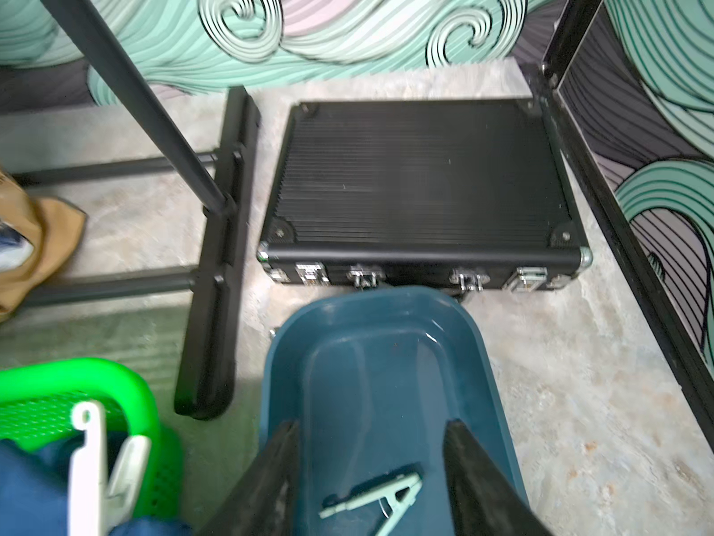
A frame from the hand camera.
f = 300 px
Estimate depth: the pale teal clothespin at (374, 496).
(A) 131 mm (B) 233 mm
B
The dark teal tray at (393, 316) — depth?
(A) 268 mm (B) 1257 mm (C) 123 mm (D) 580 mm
A
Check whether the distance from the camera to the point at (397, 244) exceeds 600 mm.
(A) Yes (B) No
B
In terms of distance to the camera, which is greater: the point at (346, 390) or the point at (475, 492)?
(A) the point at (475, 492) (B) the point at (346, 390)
B
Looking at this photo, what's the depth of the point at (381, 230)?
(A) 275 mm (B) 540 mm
A
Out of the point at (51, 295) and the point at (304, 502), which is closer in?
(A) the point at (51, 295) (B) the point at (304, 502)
B
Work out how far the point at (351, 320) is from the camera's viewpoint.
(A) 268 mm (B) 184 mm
A
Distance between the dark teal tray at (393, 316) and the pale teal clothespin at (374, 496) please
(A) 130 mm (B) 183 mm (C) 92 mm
A
